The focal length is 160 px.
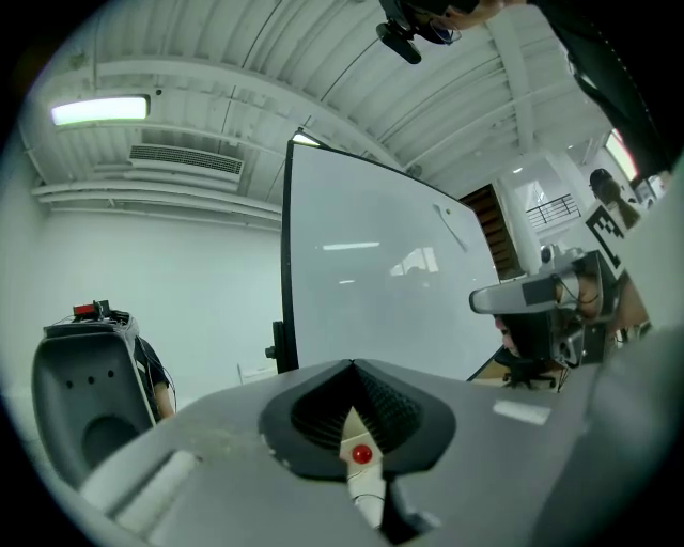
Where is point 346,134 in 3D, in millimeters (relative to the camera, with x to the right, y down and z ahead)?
(14, -1271, 1171)

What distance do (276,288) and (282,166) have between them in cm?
147.2

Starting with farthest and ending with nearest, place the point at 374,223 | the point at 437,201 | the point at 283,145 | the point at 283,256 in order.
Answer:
1. the point at 283,145
2. the point at 437,201
3. the point at 374,223
4. the point at 283,256

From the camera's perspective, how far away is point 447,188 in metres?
1.965

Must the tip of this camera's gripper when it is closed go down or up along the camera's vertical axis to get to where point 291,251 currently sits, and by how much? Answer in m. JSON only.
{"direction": "up", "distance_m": 0.105}

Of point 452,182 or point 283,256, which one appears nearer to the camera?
point 283,256

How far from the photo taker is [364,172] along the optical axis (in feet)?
1.708

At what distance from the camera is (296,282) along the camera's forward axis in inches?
12.65

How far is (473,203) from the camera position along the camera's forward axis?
84.50 inches

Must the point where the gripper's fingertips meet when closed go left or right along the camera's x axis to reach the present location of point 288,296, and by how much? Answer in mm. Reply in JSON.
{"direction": "left", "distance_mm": 120}

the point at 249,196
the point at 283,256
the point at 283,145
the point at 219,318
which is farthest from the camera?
the point at 249,196

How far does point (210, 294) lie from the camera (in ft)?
4.946

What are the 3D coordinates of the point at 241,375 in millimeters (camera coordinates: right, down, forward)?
(-1154, 1110, 1436)

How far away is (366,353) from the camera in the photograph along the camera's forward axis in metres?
0.340

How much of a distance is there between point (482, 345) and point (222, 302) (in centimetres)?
223.3

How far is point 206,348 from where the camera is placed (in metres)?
1.354

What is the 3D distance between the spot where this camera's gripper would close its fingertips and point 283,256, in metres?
0.270

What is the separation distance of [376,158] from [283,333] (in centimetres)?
193.4

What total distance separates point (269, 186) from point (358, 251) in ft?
6.552

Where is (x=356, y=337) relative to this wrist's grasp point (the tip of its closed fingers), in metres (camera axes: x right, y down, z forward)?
(0.017, 0.082, 0.232)

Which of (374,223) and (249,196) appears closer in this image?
(374,223)

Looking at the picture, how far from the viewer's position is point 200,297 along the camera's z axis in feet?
4.744

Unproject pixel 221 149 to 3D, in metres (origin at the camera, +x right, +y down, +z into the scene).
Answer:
(-1.249, -1.284, 1.138)

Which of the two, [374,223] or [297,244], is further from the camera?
[374,223]

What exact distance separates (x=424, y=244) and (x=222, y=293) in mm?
2011

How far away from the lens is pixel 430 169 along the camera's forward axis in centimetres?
175.0

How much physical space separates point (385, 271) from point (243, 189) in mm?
2218
